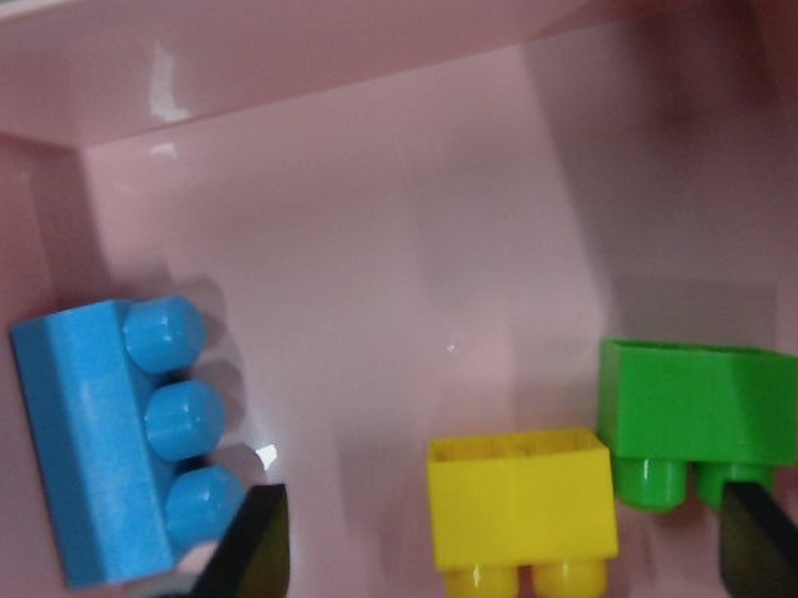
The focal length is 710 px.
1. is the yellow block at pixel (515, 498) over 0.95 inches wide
Yep.
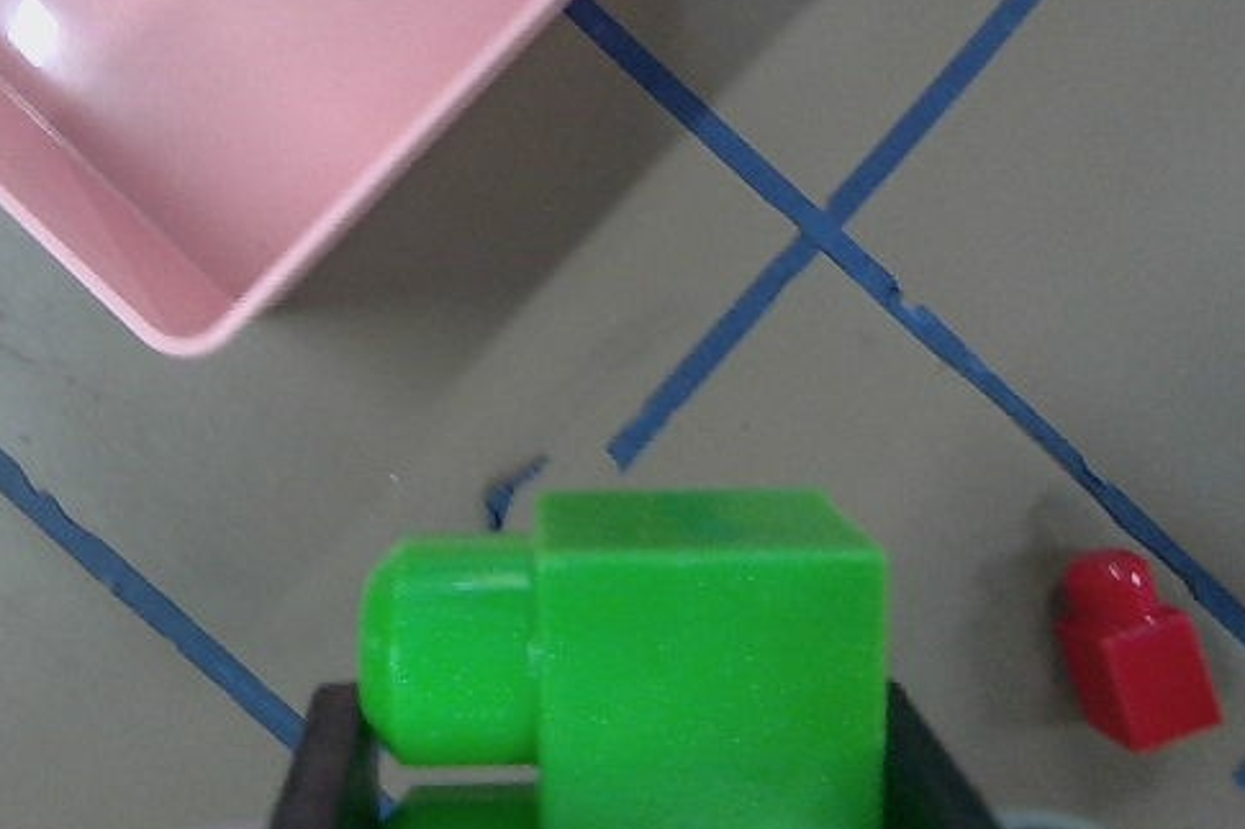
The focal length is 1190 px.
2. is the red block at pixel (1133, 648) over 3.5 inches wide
Nope.
